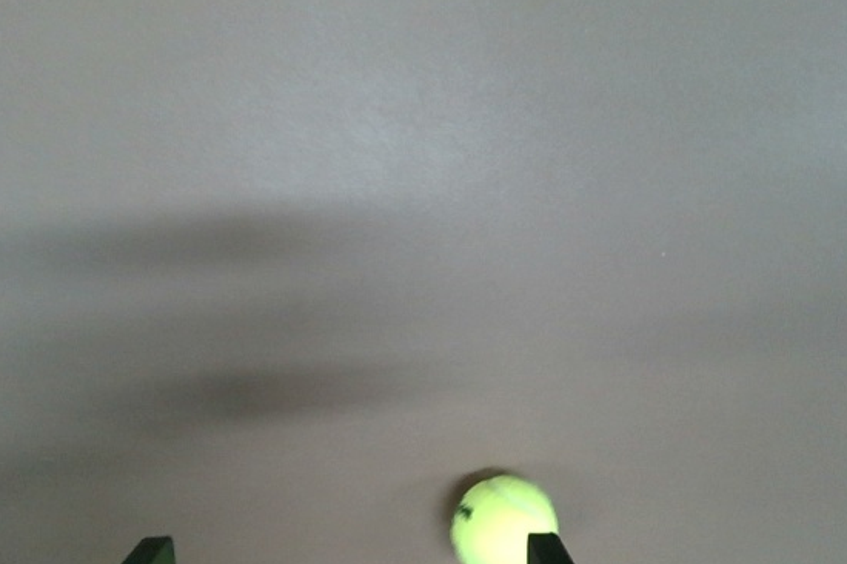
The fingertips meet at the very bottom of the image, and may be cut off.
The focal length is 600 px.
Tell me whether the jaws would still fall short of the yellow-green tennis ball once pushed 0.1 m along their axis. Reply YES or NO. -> YES
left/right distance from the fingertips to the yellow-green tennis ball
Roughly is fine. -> 0.08 m right to line up with the yellow-green tennis ball.
